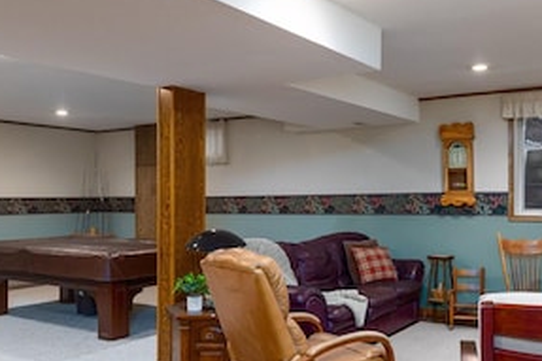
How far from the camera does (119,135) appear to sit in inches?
372

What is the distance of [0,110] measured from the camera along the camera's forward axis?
25.1 ft

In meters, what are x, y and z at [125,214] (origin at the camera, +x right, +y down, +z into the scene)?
(-2.34, 0.58, 9.35)

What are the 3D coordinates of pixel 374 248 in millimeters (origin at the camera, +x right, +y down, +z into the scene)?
(1155, 742, 5759)

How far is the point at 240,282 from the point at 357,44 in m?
1.71

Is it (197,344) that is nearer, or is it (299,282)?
(197,344)

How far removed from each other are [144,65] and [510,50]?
9.09 ft

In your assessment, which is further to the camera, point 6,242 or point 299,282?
point 6,242

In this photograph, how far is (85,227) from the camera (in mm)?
9484

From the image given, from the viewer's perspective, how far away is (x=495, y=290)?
5582 mm

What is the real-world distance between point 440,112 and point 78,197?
20.6 ft

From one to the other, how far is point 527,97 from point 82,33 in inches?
173

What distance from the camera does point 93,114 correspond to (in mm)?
7844

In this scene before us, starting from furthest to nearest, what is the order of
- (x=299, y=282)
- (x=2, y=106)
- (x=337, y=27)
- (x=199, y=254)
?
(x=2, y=106) > (x=299, y=282) > (x=199, y=254) > (x=337, y=27)

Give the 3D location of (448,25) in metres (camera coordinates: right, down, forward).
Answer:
(1.22, -1.05, 3.57)

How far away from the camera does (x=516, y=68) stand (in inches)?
186

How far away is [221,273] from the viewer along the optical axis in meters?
2.92

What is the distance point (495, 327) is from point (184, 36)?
2174mm

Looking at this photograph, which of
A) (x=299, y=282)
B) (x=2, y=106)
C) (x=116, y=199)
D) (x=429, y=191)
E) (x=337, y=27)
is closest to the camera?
(x=337, y=27)

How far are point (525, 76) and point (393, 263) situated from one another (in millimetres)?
2378

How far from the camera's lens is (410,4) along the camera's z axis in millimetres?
3211

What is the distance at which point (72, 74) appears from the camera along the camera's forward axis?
5.41 m
